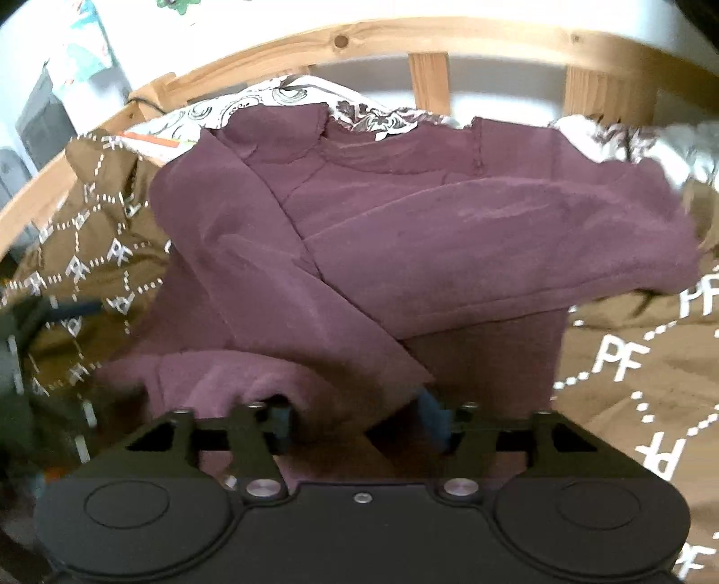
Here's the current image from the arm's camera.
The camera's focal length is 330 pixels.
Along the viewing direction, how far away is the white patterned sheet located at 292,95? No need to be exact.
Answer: 38 cm
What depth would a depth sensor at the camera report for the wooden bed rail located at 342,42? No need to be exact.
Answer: 33 cm
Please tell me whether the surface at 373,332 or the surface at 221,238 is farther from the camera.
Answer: the surface at 221,238
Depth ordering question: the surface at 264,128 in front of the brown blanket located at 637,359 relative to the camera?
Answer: no
